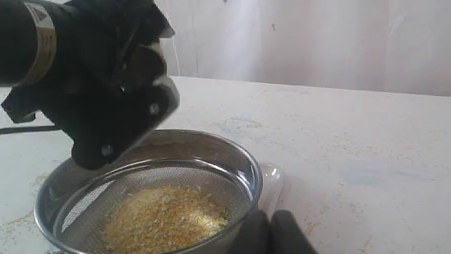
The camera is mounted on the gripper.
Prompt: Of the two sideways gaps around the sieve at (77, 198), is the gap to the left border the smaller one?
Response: Yes.

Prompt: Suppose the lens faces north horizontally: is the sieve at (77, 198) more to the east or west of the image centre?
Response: West.

